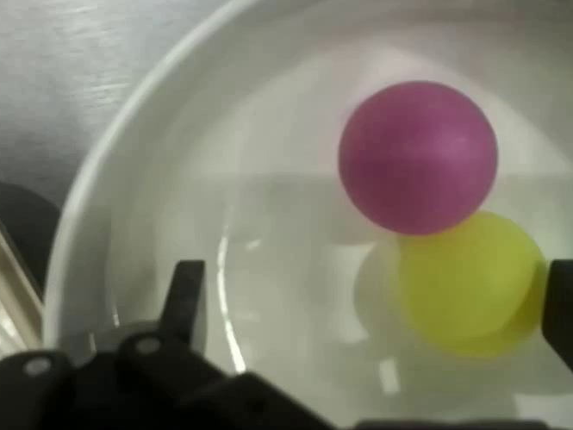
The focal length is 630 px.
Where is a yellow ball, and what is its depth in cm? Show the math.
Pixel: (473, 268)
Edges: (405, 310), (546, 264)
Apparent size = √((546 - 405)² + (310 - 264)²) = 148 px
Real size ≈ 3.7 cm
Depth = focal length × real size / apparent size = 630 × 3.7 / 148 = 15.8 cm
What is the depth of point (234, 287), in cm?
19.2
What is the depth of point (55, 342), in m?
0.144
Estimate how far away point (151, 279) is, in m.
0.182
